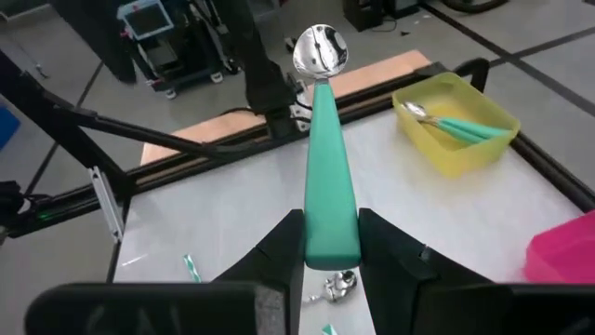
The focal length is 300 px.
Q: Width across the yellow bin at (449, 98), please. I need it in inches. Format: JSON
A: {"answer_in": 8.1}
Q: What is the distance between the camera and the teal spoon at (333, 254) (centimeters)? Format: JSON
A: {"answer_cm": 9.2}
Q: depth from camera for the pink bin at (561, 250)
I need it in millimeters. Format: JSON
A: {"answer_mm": 377}
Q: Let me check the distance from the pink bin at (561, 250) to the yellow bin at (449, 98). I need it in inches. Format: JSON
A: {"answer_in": 12.4}
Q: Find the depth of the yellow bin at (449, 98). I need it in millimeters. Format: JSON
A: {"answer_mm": 576}
